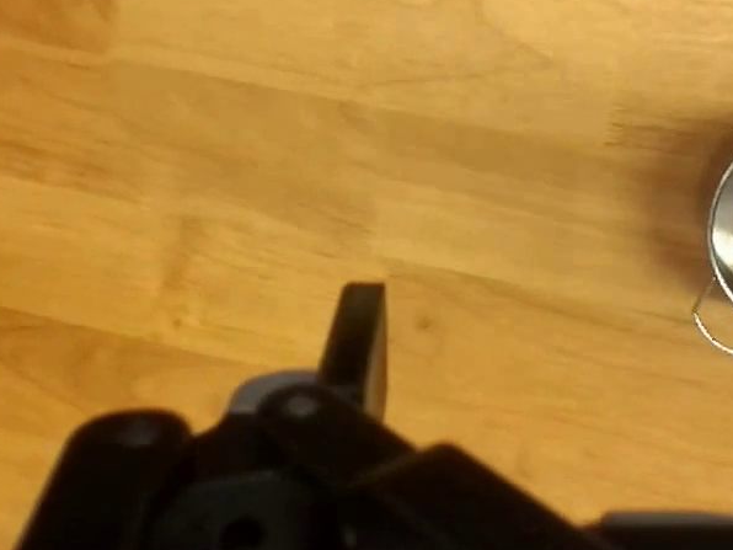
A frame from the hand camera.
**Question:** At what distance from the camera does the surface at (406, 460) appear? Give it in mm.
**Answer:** 98

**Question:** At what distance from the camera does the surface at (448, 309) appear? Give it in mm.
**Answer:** 477

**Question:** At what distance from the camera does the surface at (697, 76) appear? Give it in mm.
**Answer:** 415

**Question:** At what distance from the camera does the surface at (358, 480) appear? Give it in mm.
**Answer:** 98

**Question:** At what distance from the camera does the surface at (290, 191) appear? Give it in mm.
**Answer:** 486

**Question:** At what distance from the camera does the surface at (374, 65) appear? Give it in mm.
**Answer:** 457

